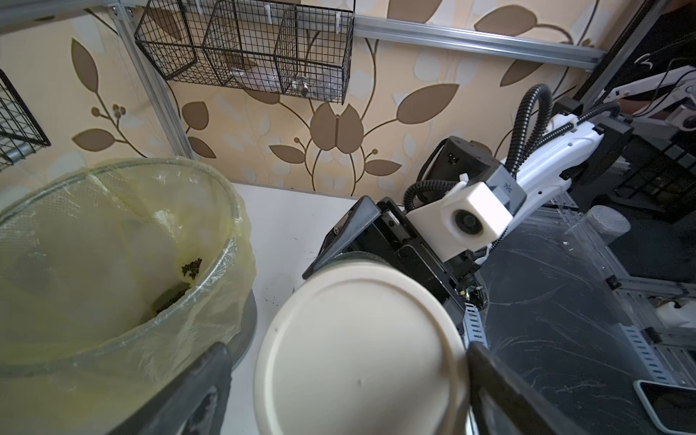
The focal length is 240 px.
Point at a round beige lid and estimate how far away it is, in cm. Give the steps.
Location: (361, 366)
Opposite edges: (261, 347), (463, 347)
Size in pixels = 463 - 261 = 202 px
Real size ~ 7.4 cm
Distance from the camera = focal length * real size / size in pixels = 240 * 7.4 / 202 = 8.8 cm
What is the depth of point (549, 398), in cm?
44.5
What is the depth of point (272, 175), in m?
0.803
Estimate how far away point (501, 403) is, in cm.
7.4
